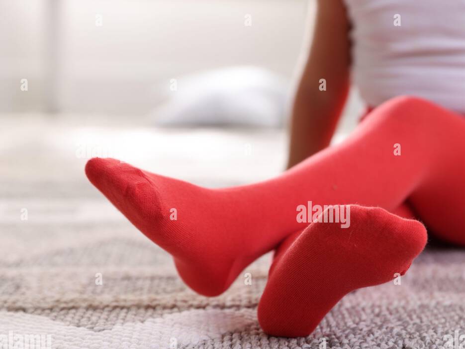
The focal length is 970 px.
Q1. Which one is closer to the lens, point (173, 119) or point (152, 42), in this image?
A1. Point (173, 119)

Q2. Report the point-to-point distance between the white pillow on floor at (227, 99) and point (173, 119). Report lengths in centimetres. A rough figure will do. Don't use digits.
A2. Sixteen centimetres

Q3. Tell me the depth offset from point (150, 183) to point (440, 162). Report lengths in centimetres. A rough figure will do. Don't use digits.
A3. Twenty-two centimetres

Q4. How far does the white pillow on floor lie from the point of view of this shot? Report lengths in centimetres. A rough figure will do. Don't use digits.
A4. Two hundred sixty-nine centimetres

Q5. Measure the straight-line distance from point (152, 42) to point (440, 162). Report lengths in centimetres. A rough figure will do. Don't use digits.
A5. Two hundred twenty-seven centimetres

